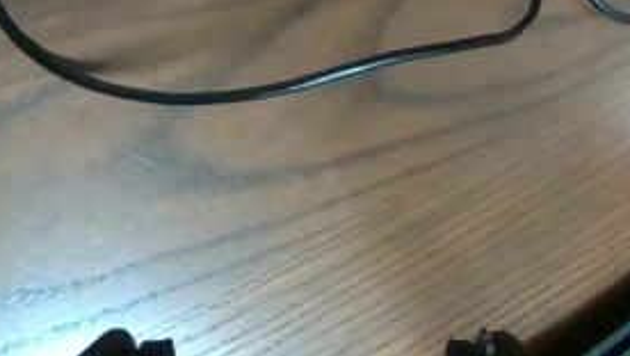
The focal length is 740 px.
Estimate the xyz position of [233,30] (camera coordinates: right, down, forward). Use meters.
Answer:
(-0.032, -0.058, 0.288)

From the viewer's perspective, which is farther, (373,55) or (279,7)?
(373,55)

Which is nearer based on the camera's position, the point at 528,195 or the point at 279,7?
the point at 279,7

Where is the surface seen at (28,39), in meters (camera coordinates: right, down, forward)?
(-0.099, -0.048, 0.252)

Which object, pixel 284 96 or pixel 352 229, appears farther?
pixel 352 229

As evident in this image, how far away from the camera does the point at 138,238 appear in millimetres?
278

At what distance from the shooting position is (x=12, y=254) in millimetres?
258

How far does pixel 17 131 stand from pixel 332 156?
125mm

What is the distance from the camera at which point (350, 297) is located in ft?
1.063

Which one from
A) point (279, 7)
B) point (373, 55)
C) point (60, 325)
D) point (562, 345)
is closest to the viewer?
point (60, 325)

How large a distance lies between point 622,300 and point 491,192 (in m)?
0.110

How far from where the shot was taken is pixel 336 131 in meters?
0.314

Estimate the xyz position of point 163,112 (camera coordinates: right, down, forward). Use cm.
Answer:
(-5.7, -2.5, 27.8)

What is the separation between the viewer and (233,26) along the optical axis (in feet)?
0.943

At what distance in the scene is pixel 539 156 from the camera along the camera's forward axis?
36.9 cm

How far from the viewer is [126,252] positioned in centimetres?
27.7

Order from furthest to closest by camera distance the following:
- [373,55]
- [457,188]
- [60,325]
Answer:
[457,188] → [373,55] → [60,325]

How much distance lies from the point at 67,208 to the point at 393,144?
0.460 ft

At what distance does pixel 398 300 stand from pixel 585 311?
11.8 cm

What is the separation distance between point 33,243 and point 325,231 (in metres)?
0.117

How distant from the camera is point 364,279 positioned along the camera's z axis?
1.071ft

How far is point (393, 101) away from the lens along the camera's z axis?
32.6cm

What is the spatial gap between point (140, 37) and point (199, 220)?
0.240 feet
